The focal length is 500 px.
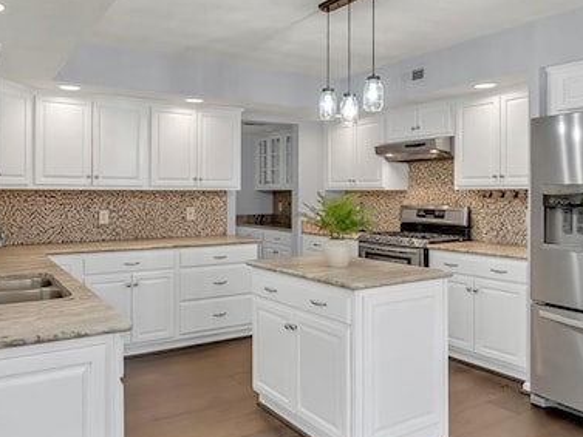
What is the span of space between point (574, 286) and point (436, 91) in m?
1.85

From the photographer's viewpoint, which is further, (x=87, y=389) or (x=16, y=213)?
(x=16, y=213)

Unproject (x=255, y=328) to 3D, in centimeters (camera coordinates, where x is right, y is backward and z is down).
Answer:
(-22, -305, 66)

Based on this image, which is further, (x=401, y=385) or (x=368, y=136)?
(x=368, y=136)

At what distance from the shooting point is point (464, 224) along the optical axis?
466cm

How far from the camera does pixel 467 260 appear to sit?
3.94m

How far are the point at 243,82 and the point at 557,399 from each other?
3.34 meters

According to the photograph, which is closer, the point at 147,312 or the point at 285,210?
the point at 147,312

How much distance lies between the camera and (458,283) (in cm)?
402

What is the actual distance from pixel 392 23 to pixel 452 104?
1237 mm

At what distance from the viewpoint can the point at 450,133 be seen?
4392 mm

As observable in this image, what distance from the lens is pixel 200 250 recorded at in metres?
4.35

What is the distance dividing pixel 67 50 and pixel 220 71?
1.85 meters

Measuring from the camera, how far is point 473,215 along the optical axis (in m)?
4.66

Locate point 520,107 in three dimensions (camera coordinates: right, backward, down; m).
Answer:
(1.72, -3.88, -0.85)

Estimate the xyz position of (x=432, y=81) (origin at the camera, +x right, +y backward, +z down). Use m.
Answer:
(1.14, -4.13, -1.13)

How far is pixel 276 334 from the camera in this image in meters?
2.87

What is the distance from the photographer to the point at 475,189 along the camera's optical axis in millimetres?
4309

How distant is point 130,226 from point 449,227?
299 centimetres

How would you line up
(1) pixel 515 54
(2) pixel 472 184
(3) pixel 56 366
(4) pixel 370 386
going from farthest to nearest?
(2) pixel 472 184, (1) pixel 515 54, (4) pixel 370 386, (3) pixel 56 366

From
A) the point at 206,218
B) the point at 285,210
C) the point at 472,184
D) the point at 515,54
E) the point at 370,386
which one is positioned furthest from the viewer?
the point at 285,210

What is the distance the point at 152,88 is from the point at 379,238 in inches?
94.9

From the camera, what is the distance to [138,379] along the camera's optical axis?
3.56 meters
